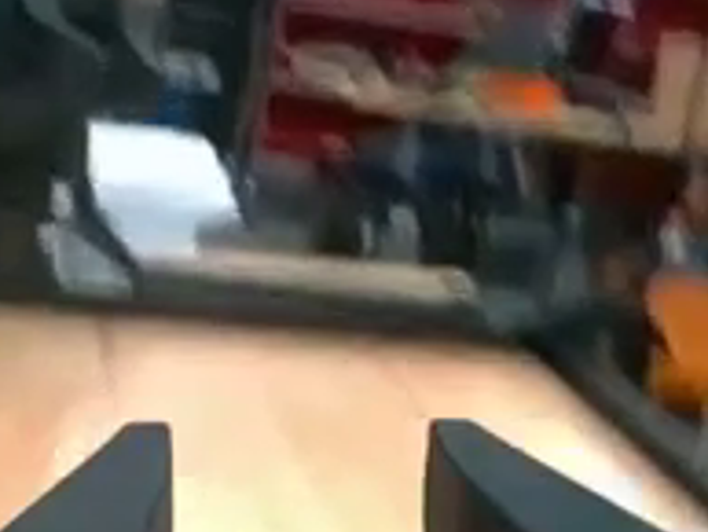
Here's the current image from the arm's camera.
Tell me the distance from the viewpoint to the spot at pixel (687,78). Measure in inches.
It's 129.6 in away.

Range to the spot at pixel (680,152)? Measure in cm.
It's 338.6 cm away.

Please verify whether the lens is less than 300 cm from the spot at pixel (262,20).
no

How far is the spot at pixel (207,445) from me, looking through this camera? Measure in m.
Roughly 0.601 m from the viewpoint.

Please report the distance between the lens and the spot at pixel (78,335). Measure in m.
Close to 0.719 m.

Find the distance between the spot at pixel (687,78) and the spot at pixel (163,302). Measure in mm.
About 2759 mm.

